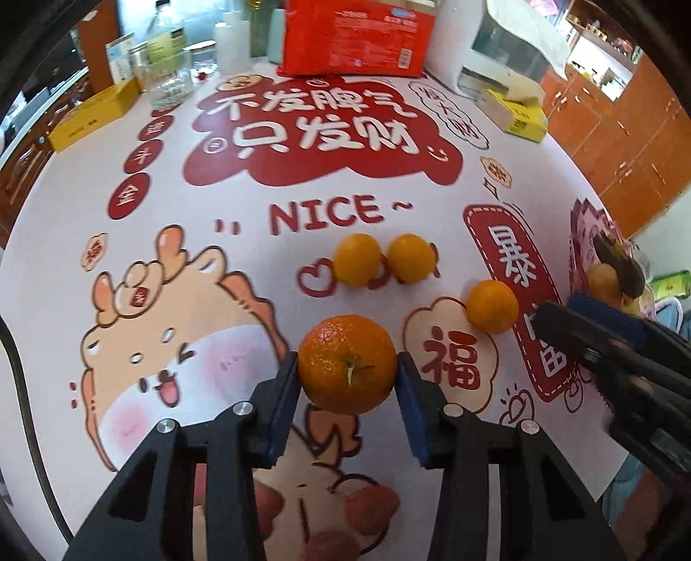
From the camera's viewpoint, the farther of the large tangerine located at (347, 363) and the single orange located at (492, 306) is the single orange.
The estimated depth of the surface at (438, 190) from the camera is 24.2 cm.
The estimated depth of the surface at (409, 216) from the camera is 21.9 cm.
